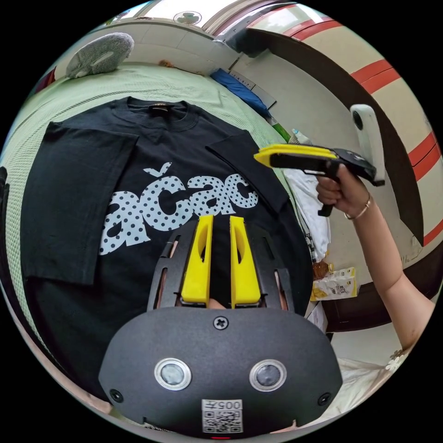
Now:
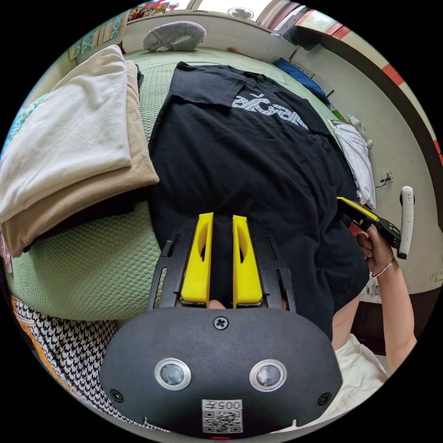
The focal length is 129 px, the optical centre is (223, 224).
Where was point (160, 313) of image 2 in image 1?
on the gripper
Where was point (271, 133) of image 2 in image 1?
hidden
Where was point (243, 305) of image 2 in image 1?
on the gripper
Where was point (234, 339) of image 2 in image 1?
on the gripper
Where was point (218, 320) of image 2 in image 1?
on the gripper
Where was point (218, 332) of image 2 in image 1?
on the gripper
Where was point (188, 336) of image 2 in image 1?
on the gripper
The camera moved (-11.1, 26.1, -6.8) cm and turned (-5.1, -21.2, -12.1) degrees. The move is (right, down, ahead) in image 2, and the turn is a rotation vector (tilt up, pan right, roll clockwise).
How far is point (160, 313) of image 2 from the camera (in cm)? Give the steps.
Same point in image 1: it moves with the camera, so can't triangulate
Depth ~ 4.7 cm
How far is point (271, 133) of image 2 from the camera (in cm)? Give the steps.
Same point in image 1: hidden, so can't triangulate
Depth ~ 23.0 cm
